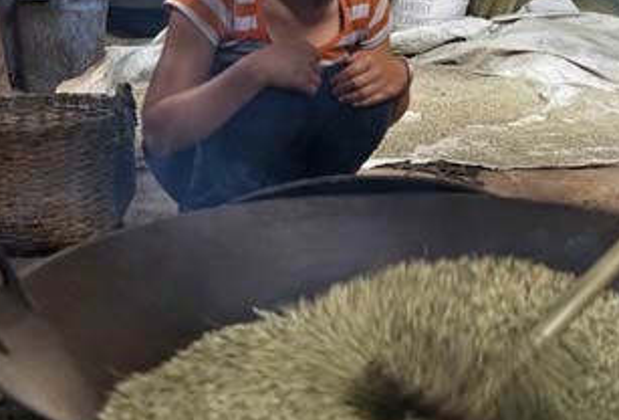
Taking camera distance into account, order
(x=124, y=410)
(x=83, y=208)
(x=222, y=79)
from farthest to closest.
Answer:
(x=83, y=208) → (x=222, y=79) → (x=124, y=410)

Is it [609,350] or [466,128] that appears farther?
[466,128]

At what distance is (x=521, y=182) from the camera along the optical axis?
295 cm

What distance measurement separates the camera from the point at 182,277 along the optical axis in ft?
4.26

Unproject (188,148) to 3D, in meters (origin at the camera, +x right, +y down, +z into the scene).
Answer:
(-0.26, -0.14, 2.15)

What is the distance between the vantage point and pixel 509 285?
50.0 inches

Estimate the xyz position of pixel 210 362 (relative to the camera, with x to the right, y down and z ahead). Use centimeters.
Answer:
(-12, 19, 120)

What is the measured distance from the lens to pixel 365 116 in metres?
2.19

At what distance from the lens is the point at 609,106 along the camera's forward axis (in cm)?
424

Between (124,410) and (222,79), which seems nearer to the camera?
(124,410)

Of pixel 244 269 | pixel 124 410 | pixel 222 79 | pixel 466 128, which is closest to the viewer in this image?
pixel 124 410

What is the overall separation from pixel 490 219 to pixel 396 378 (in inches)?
16.6

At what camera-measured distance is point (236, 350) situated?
48.2 inches

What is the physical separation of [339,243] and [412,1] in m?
4.87

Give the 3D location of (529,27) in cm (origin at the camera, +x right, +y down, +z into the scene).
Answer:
(125, -104, 527)

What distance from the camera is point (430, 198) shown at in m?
1.37

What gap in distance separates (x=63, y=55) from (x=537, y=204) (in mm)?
3808

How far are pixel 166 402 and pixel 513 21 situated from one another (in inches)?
191

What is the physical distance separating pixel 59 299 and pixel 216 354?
213 mm

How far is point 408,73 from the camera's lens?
2.16 meters

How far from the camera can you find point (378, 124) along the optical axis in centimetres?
228

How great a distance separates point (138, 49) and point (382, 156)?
191 centimetres
